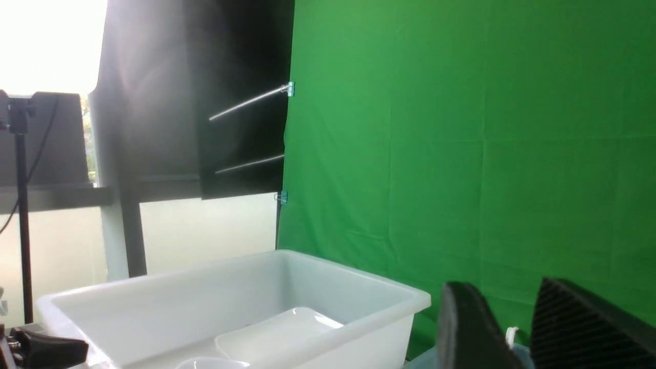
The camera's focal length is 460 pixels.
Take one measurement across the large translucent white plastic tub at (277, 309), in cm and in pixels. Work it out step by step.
Physical size: about 56.8 cm
Opposite edges: (39, 309), (422, 309)
Apparent size = 422 - 39 = 383 px
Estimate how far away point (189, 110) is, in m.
1.27
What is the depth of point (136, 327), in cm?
81.2
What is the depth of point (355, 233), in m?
0.95
